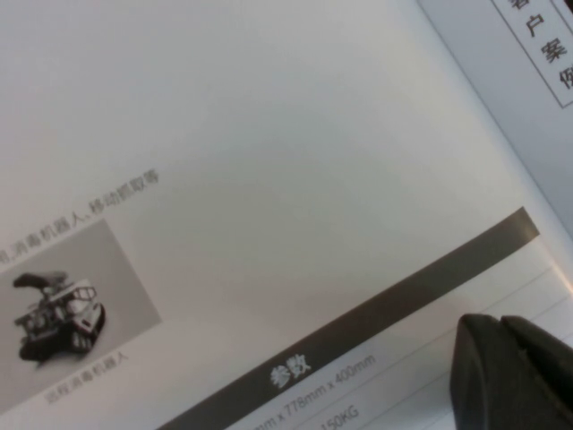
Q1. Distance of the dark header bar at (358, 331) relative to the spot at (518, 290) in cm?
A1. 3.9 centimetres

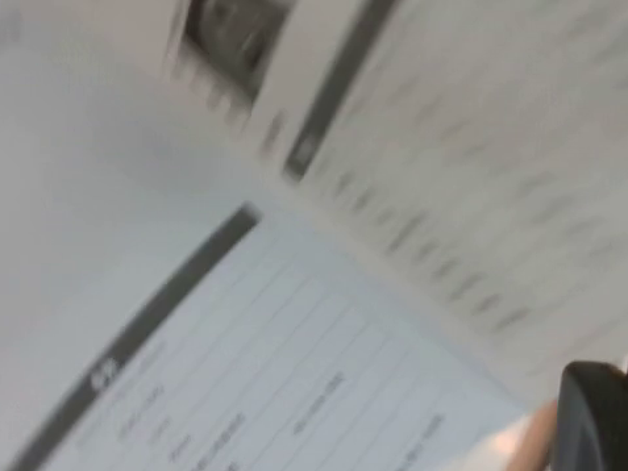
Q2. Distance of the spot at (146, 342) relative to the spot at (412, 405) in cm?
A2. 9.0 centimetres

